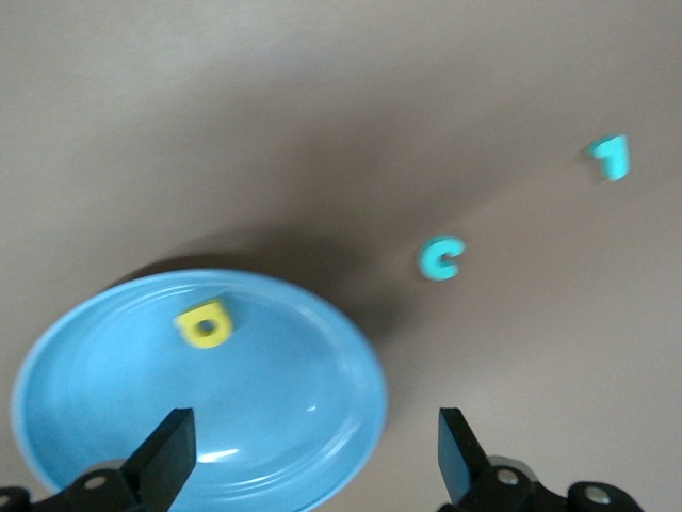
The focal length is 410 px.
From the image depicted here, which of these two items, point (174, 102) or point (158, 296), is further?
point (158, 296)

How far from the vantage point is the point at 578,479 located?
1.158 ft

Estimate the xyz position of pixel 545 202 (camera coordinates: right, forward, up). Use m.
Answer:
(0.118, 0.241, 0.034)

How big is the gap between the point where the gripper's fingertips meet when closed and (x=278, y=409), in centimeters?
10.6

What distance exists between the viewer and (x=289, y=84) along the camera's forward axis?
7.61 inches

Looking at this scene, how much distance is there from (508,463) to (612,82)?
0.279m

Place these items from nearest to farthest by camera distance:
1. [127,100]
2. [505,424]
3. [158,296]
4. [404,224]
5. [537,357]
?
[127,100], [158,296], [404,224], [537,357], [505,424]

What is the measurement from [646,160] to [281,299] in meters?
0.227

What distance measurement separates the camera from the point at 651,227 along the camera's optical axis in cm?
26.1

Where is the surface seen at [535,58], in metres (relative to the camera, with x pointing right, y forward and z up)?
(0.097, 0.208, 0.103)

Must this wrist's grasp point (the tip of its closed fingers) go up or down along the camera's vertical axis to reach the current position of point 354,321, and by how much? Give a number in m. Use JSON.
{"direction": "up", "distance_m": 0.025}

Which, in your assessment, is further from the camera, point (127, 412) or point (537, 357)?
point (537, 357)

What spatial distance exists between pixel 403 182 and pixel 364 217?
0.027 m

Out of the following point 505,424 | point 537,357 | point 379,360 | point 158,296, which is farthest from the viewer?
point 505,424

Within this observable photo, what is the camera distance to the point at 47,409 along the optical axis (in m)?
0.220

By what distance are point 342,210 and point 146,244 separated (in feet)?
0.338

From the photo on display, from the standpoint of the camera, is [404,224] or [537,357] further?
[537,357]

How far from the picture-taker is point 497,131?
0.219 metres

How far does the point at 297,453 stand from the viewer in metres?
0.275

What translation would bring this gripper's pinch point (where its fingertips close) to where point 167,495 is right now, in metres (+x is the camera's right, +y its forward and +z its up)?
(-0.044, -0.038, -0.010)

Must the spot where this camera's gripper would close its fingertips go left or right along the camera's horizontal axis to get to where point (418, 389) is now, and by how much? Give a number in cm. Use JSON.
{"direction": "right", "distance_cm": 6.1}

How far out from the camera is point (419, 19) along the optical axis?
0.192 m

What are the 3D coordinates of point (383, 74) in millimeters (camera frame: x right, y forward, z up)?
(19, 198, 90)

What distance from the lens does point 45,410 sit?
21.9cm

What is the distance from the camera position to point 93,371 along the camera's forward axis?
0.736 ft

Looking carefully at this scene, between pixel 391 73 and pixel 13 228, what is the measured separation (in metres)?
0.198

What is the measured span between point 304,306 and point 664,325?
0.874ft
